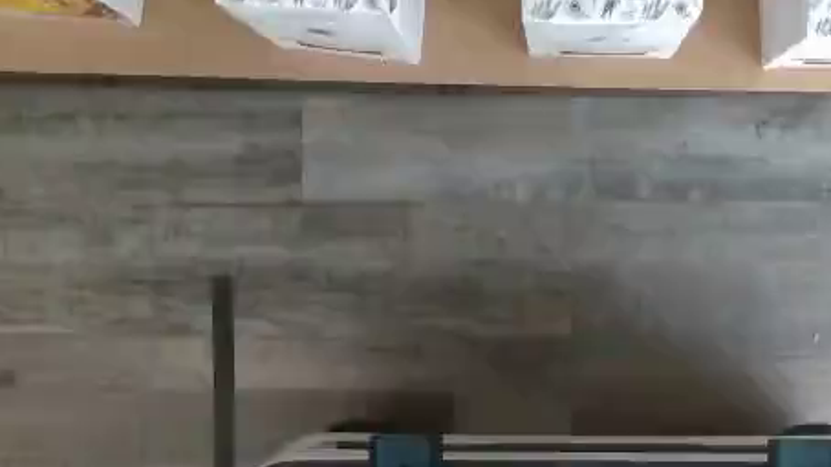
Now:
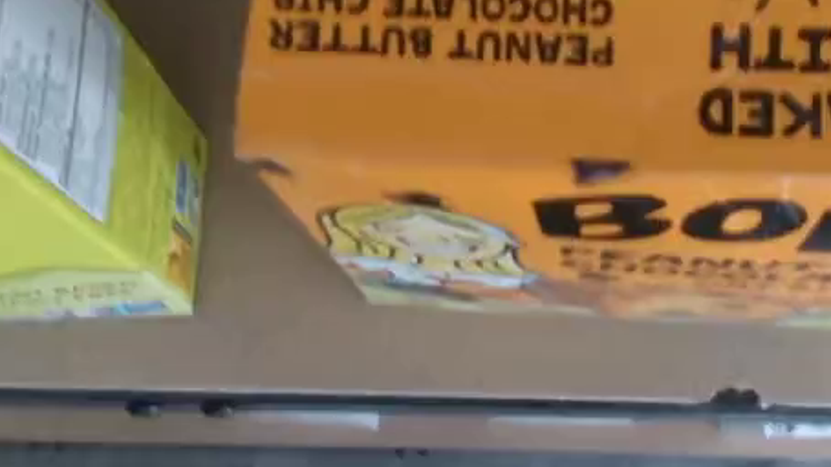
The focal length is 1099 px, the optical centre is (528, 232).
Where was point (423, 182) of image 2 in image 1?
out of view
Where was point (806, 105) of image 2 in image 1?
out of view
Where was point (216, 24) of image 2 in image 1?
out of view
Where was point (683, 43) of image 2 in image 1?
out of view
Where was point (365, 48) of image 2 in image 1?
out of view
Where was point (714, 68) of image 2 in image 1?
out of view
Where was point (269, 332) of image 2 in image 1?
out of view
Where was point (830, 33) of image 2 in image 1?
out of view
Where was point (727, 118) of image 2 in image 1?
out of view
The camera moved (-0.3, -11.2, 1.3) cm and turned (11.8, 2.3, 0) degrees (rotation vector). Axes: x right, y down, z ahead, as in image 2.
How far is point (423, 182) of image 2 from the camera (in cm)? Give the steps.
In image 1: out of view, so can't triangulate
Depth by eye ≈ 15.5 cm
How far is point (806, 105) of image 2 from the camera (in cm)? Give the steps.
In image 1: out of view, so can't triangulate
Depth by eye ≈ 15.0 cm
